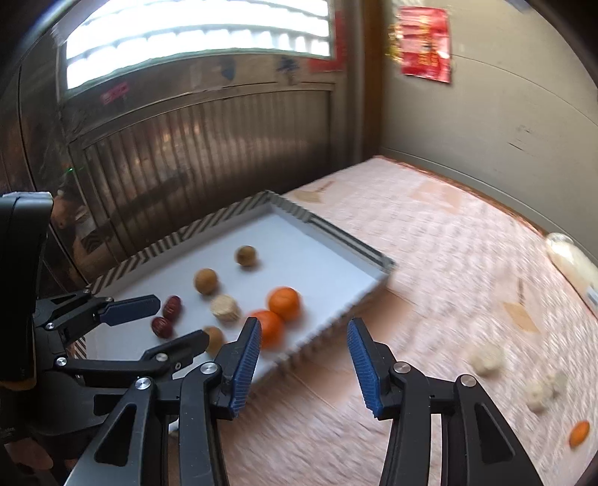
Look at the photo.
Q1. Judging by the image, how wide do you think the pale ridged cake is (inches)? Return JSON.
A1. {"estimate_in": 1.3}

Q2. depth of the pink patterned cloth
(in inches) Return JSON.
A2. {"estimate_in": 11.5}

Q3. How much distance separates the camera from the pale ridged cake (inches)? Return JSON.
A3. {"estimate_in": 8.1}

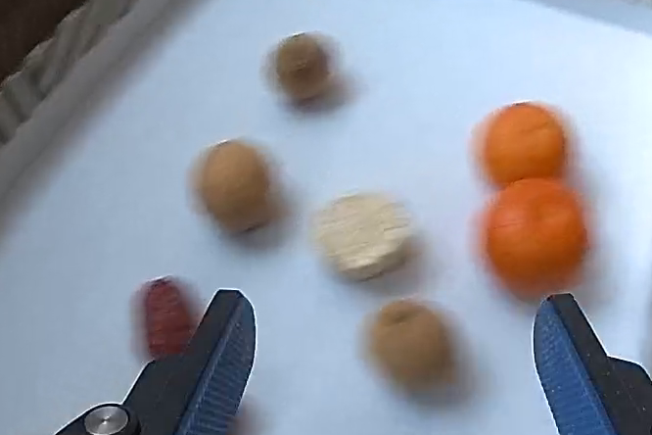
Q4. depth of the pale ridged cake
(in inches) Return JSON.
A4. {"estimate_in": 6.7}

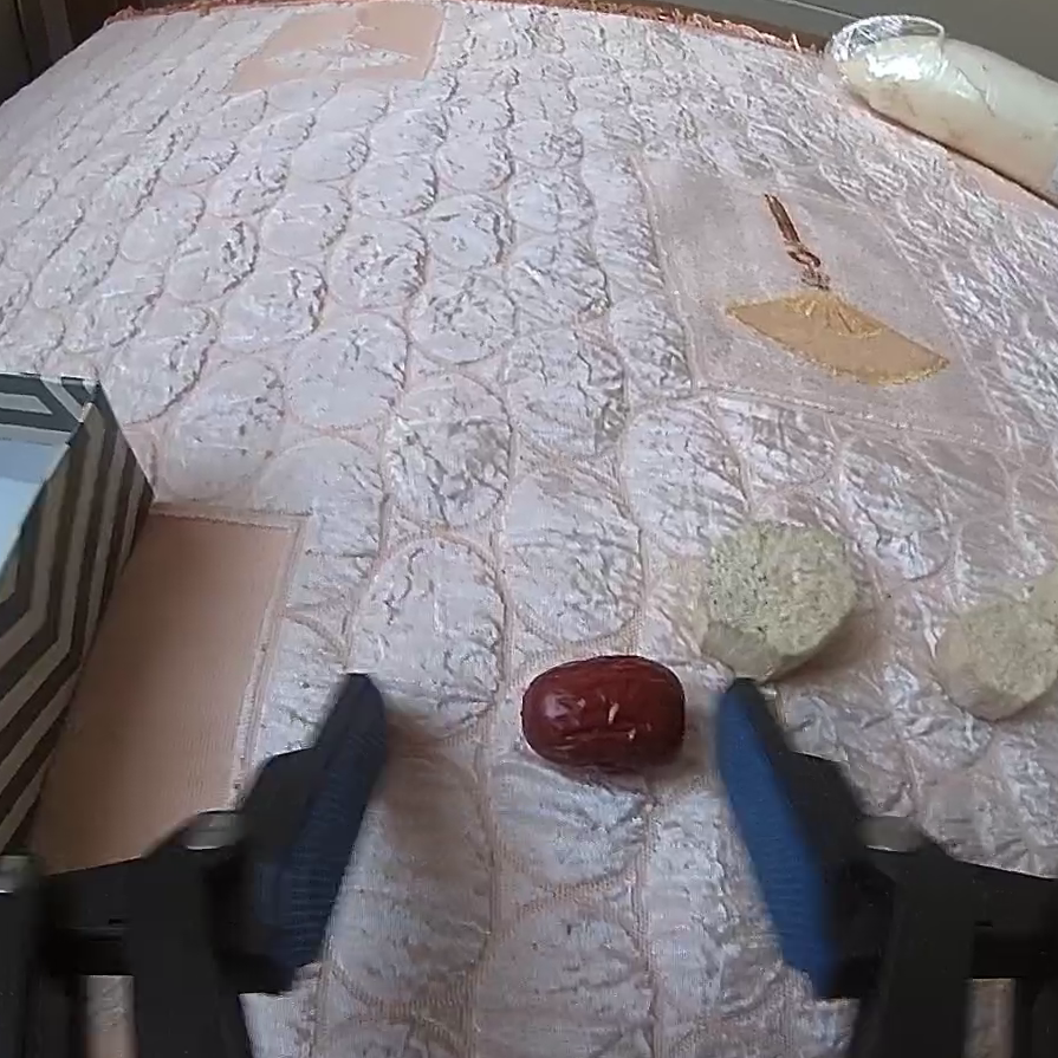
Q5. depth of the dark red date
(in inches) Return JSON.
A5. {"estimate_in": 4.5}

